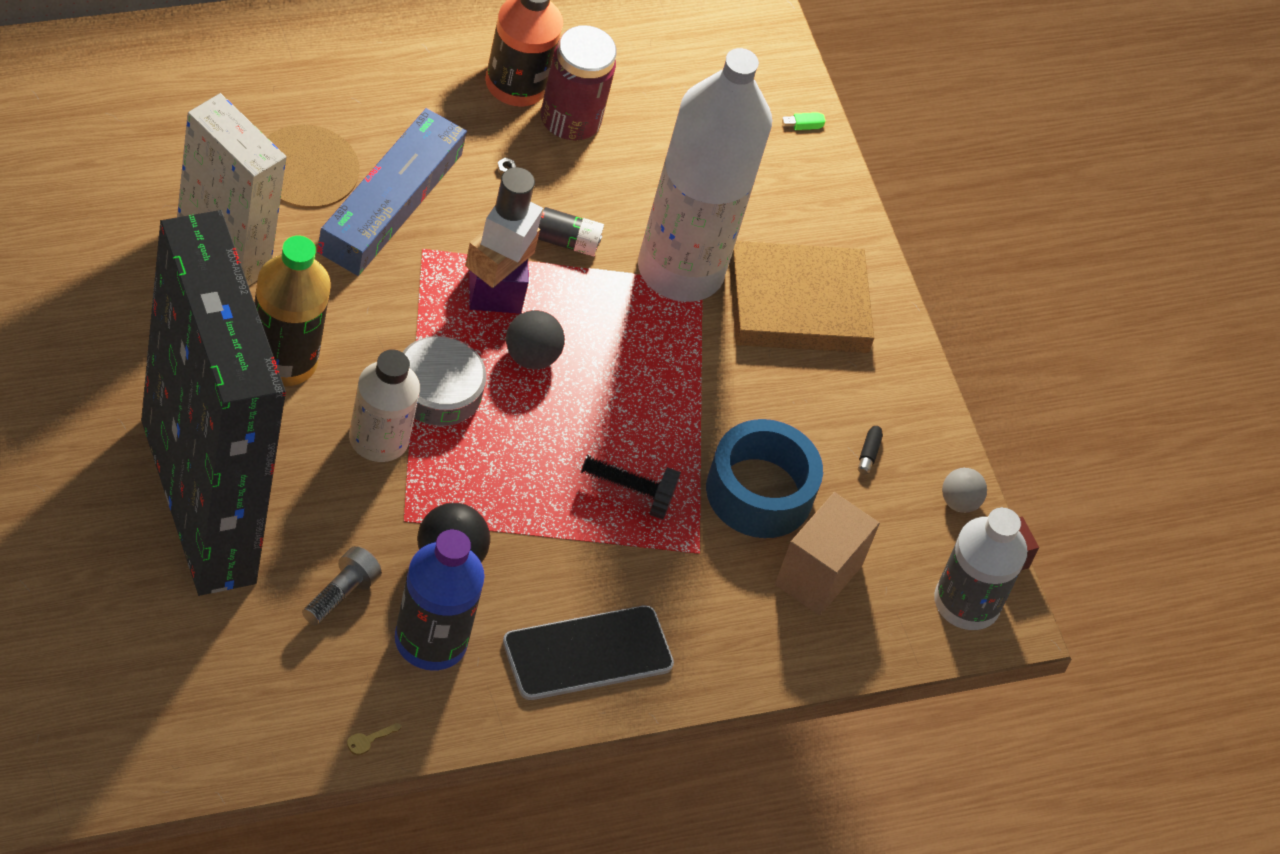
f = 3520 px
how far between the key at pixel [366, 741] and the phone at pixel [587, 652]
Roughly is fine.
Answer:
0.2 m or so.
quick check: the spot at pixel [1107, 141] or the box at pixel [233, 179] closer to cam?
Answer:
That would be the box at pixel [233, 179].
From this vantage point, how far off is the key at pixel [366, 741]? Roughly is fine.
Answer:
About 3.1 m.
What's the z-distance of the phone at pixel [587, 652] from the camera? Roughly is fine.
Answer:
I'd say 3.2 m.
Find the depth of the bottle at pixel [706, 182]. Roughly is fine.
Answer:
Its depth is about 3.3 m.
Quick one: depth of the spot at pixel [424, 132]? Roughly is fine.
Answer:
I'd say 3.5 m.
what is distance of the spot at pixel [997, 525] to the camera
Roughly is fine.
Answer:
About 3.2 m from the camera.
